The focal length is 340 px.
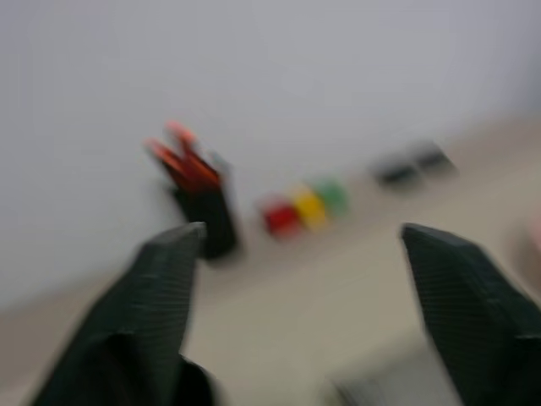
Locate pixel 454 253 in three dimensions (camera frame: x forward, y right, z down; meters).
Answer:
(0.074, 0.041, 0.011)

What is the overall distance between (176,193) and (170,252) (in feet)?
1.172

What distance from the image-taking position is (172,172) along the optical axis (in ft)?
1.368

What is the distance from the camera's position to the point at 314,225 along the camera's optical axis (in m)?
0.482

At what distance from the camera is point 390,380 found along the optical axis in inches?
8.80

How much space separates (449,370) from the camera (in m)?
0.078

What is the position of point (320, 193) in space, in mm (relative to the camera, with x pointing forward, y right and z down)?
(510, 76, -16)

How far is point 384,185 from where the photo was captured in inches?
21.13

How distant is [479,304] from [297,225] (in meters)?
0.422

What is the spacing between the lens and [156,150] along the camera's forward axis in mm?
423

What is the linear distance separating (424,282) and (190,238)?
0.066 m

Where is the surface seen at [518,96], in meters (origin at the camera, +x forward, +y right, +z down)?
(0.836, 0.629, -0.275)

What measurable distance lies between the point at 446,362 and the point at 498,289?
2.6cm

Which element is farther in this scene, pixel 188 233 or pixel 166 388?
pixel 188 233

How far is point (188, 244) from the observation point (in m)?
0.092

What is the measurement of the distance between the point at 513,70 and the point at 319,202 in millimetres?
695

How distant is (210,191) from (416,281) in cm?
35.6

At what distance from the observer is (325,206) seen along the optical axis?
503 mm

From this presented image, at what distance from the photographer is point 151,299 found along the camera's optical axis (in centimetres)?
6.5
